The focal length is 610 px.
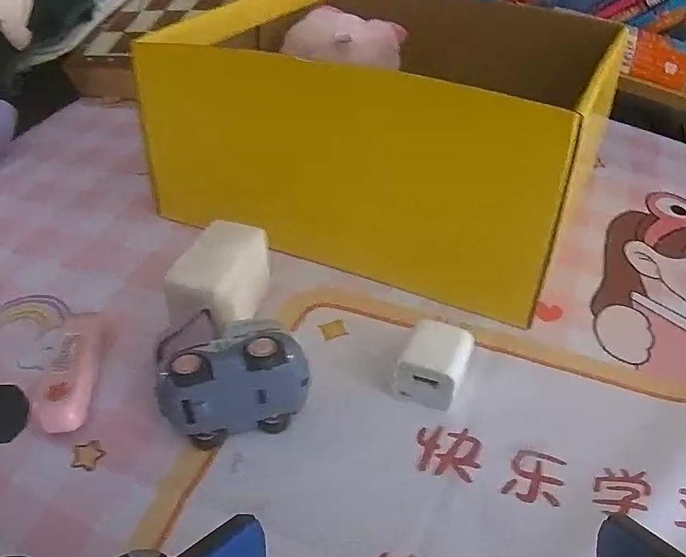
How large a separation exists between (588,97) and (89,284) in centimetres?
27.8

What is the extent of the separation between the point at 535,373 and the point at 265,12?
0.30 metres

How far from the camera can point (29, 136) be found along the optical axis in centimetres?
50.8

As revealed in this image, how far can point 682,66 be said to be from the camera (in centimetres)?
49.0

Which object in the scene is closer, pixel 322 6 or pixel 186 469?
pixel 186 469

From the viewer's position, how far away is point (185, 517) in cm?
21.8

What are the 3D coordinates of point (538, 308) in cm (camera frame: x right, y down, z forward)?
(10.3, 1.4, 30.9)

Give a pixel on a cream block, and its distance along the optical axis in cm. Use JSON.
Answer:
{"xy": [220, 282], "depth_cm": 26.6}

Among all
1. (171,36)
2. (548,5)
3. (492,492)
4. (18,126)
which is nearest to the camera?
(492,492)

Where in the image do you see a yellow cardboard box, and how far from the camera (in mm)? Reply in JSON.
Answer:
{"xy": [366, 180], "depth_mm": 287}

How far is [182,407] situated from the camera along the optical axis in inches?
9.02

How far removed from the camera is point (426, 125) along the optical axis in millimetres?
255

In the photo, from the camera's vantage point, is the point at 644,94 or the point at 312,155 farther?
the point at 644,94

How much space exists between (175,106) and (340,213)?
112 mm

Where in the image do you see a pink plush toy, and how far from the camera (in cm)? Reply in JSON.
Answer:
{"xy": [346, 38], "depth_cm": 36.5}

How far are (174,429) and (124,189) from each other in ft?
0.73

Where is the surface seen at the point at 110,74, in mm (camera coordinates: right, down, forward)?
(-221, -197, 521)

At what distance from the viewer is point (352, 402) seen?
261mm

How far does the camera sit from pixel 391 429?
24.9 centimetres

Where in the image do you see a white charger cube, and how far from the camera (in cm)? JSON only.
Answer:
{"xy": [433, 365], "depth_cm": 24.5}

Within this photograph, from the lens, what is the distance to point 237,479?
0.758 feet

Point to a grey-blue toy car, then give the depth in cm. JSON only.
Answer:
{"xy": [236, 379], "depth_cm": 22.9}
